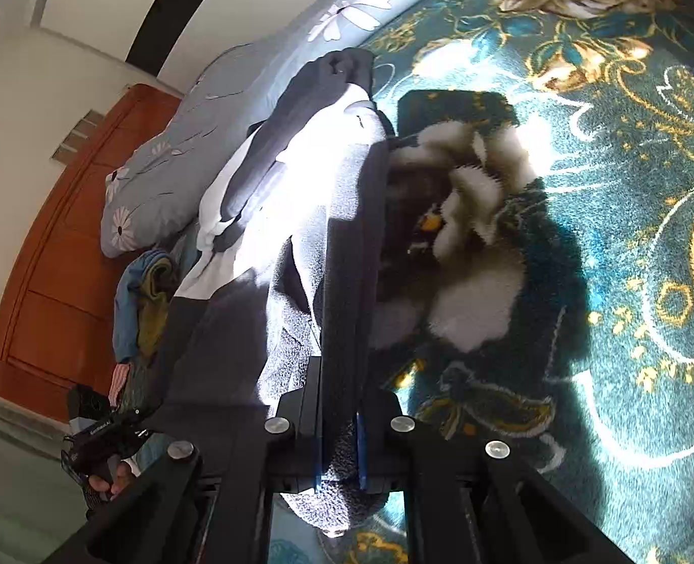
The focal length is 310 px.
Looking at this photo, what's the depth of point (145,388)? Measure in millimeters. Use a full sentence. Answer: In this image, the depth of point (145,388) is roughly 607 millimeters.
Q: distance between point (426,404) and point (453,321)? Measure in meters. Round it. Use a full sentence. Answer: In the real scene, point (426,404) and point (453,321) are separated by 0.04 meters, point to point.
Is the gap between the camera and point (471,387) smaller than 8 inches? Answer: Yes
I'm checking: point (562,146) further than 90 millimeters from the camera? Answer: Yes
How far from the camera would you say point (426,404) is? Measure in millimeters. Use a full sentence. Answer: In camera coordinates, point (426,404) has a depth of 134 millimeters.
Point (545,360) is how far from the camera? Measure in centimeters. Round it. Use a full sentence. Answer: Point (545,360) appears at a camera distance of 10 centimeters.
